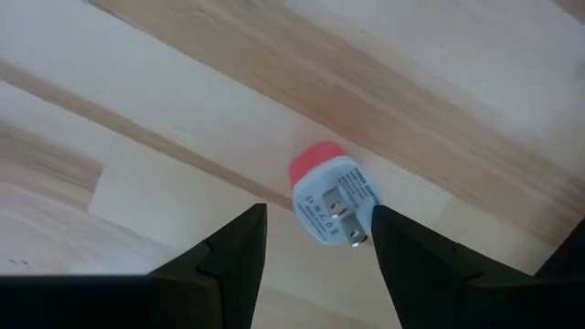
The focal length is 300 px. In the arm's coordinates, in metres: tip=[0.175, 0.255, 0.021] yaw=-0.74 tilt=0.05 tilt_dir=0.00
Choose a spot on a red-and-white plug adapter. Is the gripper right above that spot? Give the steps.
Red-and-white plug adapter: at (334, 201)
Where the gripper would land: (321, 214)
Offset right in the image: about 0.004 m
Offset up in the image: about 0.005 m
Image right, in the arm's axes = (cos(yaw), sin(yaw)) = (cos(-0.74), sin(-0.74)) = (0.738, -0.674)
Image up, in the arm's axes = (-sin(yaw), cos(yaw)) = (0.674, 0.738)
Move = offset right * image right + offset up * image up = 0.004 * (0.738, -0.674) + 0.005 * (0.674, 0.738) = (0.006, 0.001) m
New position = tip + move = (0.175, 0.255) + (0.006, 0.001) = (0.181, 0.256) m
Length of the move = sqrt(0.006^2 + 0.001^2) = 0.006 m
Lined up (within 0.02 m)? 0.006 < 0.02, so yes
